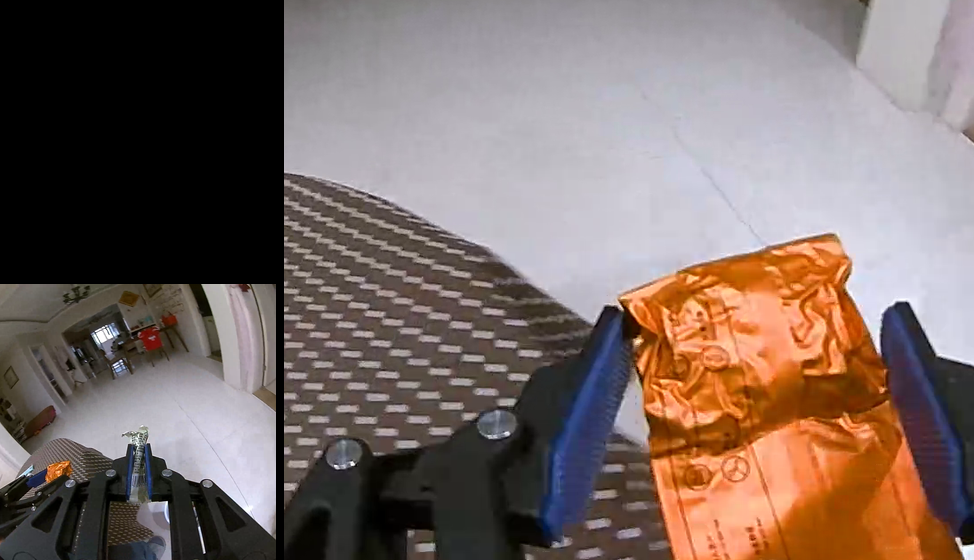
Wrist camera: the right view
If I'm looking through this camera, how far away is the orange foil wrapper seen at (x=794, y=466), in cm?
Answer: 11.3
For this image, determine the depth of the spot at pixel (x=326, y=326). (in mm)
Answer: 234
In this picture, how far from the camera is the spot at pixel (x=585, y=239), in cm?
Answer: 122.5
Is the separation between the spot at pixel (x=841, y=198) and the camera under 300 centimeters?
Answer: yes
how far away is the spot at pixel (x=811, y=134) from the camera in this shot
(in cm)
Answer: 143.3
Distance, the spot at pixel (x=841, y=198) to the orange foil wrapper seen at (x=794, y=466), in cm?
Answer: 128.9
